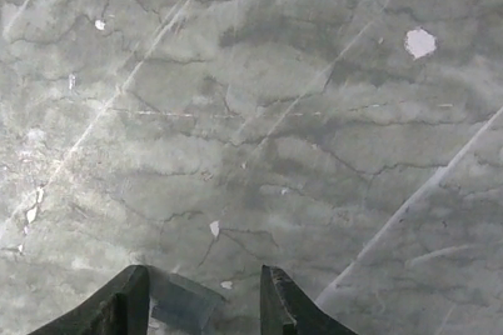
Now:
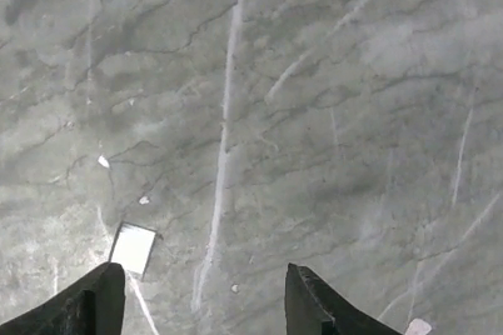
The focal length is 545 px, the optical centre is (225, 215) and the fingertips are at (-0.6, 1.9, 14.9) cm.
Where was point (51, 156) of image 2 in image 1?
[166, 193]
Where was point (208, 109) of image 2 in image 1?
[349, 240]
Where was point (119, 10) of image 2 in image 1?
[336, 103]
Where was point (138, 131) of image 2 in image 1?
[269, 221]
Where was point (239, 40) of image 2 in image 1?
[422, 199]
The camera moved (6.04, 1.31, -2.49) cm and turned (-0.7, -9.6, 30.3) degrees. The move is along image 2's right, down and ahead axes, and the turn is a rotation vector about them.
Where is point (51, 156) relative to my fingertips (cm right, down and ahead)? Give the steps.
Match in image 1: (166, 193)
Lens distortion: small
Corrected for the turn = (166, 193) rotated by (0.7, 9.6, -30.3) degrees = (249, 196)
Shift in x = 249 - 51 = 198 px
Pixels from centre = 249 - 225 = 24 px
Depth = (focal length * move right - pixels from centre * move ahead) / shift = (545 * 6.04 - 24 * (-2.49)) / 198 = (3291.8 - (-59.76)) / 198 = 3351.56 / 198 = 16.9 cm
Right of the camera = (x - centre x) * depth / focal length = (51 - 225) * 16.9 / 545 = -5.4 cm
Down from the camera = (y - centre y) * depth / focal length = (156 - 215) * 16.9 / 545 = -1.8 cm
From the fingertips = (right, down, depth) - fingertips = (-5.4, -1.8, 16.9) - (-0.6, 1.9, 14.9) = (-4.8, -3.7, 2.0) cm
Would closing now pinch that exact spot? no
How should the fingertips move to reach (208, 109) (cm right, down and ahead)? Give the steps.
Match in image 1: (349, 240)
Lens distortion: small
Corrected for the turn = (349, 240) rotated by (0.7, 9.6, -30.3) degrees = (439, 141)
Shift in x = 439 - 208 = 231 px
Pixels from centre = 439 - 225 = 214 px
Depth = (focal length * move right - pixels from centre * move ahead) / shift = (545 * 6.04 - 214 * (-2.49)) / 231 = (3291.8 - (-532.86)) / 231 = 3824.66 / 231 = 16.6 cm
Right of the camera = (x - centre x) * depth / focal length = (208 - 225) * 16.6 / 545 = -0.5 cm
Down from the camera = (y - centre y) * depth / focal length = (109 - 215) * 16.6 / 545 = -3.2 cm
From the fingertips = (right, down, depth) - fingertips = (-0.5, -3.2, 16.6) - (-0.6, 1.9, 14.9) = (0.1, -5.1, 1.7) cm
Would closing now pinch that exact spot? no
